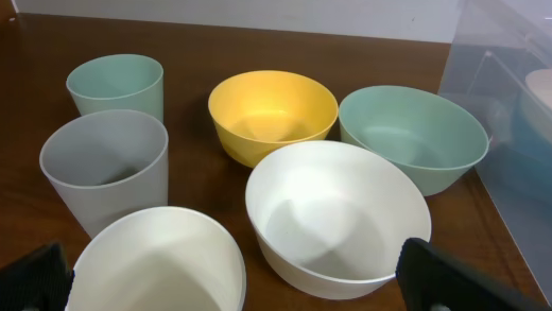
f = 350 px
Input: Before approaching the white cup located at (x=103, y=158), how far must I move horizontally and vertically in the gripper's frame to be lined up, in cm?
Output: left 10.1 cm, down 5.7 cm
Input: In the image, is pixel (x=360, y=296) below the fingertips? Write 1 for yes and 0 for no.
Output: 1
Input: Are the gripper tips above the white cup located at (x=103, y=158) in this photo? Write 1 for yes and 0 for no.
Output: 0
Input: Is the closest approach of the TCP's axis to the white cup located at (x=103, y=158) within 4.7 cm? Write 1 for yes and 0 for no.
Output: 0
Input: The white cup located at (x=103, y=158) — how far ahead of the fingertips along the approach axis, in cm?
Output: 15.4 cm
